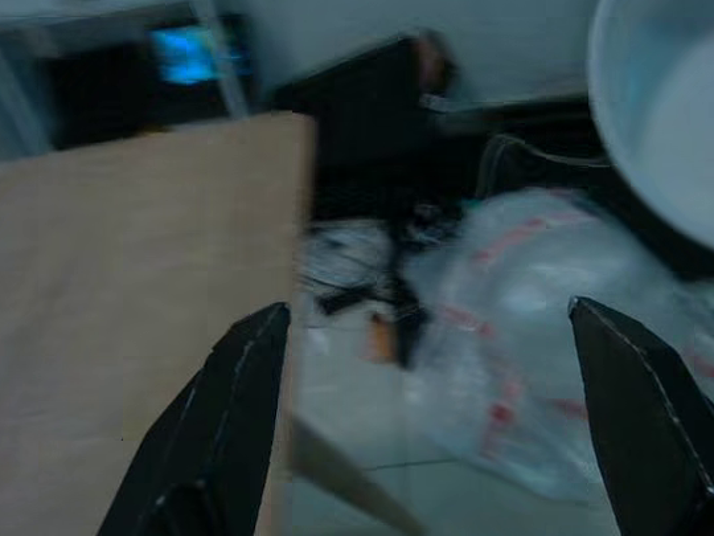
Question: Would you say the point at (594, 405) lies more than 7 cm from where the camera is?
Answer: Yes.

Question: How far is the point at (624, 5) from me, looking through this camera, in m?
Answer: I'd estimate 0.206 m.

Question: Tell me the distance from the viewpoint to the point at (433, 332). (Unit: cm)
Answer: Around 107.6 cm.

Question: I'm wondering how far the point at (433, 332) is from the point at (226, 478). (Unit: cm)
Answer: Around 101.9 cm.

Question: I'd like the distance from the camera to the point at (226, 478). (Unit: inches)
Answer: It's roughly 3.0 in from the lens.

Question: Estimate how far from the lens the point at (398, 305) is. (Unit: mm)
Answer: Somewhere near 1149 mm.

